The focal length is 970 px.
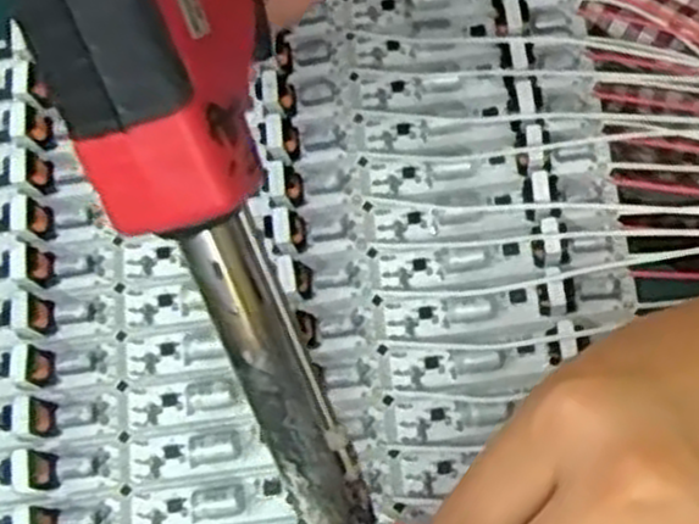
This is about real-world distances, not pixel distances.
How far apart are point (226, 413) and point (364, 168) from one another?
0.276ft

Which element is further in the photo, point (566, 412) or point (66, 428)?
point (66, 428)

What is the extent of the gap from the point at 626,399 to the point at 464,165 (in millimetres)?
114

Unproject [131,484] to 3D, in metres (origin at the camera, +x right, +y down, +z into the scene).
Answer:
(-0.060, 0.063, 0.284)

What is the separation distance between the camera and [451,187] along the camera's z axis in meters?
0.295

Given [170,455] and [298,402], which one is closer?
[298,402]

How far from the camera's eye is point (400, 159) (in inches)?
11.87

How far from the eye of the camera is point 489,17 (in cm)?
31.4

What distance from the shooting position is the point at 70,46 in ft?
0.626

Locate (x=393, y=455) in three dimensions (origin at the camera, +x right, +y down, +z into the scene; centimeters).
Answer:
(1.3, 5.5, 27.4)

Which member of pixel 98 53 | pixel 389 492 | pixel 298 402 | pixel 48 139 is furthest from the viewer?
pixel 48 139

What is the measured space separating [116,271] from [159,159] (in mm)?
117

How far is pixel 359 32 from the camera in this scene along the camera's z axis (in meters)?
0.320

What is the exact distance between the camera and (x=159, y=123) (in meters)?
0.192

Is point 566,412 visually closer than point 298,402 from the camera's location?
Yes

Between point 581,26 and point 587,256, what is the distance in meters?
0.079

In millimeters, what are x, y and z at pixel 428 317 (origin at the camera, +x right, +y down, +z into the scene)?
(24, 16, 284)

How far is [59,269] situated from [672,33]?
0.207m

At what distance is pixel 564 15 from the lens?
1.014ft

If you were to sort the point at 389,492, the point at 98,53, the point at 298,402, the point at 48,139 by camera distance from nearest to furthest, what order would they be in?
the point at 98,53 < the point at 298,402 < the point at 389,492 < the point at 48,139

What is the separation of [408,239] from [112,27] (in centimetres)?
12.6

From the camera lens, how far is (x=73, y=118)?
0.646 feet

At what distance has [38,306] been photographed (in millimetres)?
295
